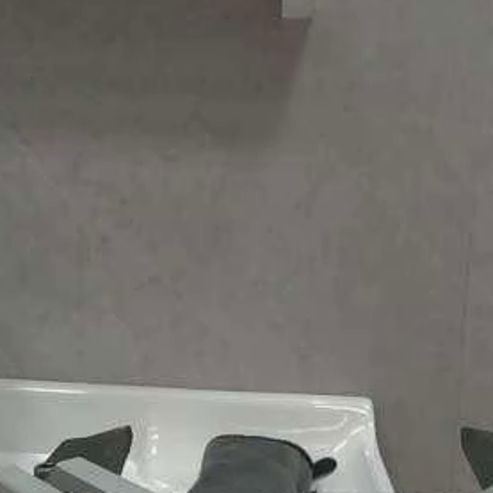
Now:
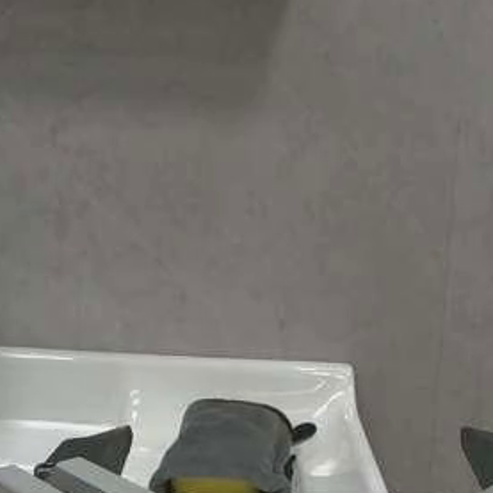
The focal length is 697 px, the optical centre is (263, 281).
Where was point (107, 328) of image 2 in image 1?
[127, 362]
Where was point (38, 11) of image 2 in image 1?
[59, 50]
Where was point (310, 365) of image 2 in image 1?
[330, 400]
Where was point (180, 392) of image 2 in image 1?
[201, 428]
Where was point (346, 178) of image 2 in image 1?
[364, 213]
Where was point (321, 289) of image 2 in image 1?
[340, 322]
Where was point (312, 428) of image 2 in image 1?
[332, 463]
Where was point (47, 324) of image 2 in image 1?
[67, 358]
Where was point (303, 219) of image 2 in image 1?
[322, 253]
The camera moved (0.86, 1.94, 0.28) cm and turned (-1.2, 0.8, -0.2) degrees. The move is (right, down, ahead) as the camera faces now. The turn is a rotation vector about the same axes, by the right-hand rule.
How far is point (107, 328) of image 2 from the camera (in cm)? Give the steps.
Same point in image 1: (127, 362)
Lens distortion: small
Corrected for the turn = (127, 362) rotated by (1.2, -0.8, 0.2) degrees = (117, 347)
Shift in y = 347 - 328 = 19 px
Pixels from centre = 347 - 281 = 66 px
Depth = (focal length × move down - pixels from centre × move ahead) / shift = (697 × 1.94 - 66 × 0.28) / 19 = (1352.18 - 18.48) / 19 = 1333.7 / 19 = 70.2 cm
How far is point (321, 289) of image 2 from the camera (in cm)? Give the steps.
Same point in image 1: (340, 322)
Lens distortion: small
Corrected for the turn = (340, 322) rotated by (1.2, -0.8, 0.2) degrees = (330, 308)
Shift in y = 308 - 289 = 19 px
Pixels from centre = 308 - 281 = 27 px
Depth = (focal length × move down - pixels from centre × move ahead) / shift = (697 × 1.94 - 27 × 0.28) / 19 = (1352.18 - 7.56) / 19 = 1344.62 / 19 = 70.8 cm
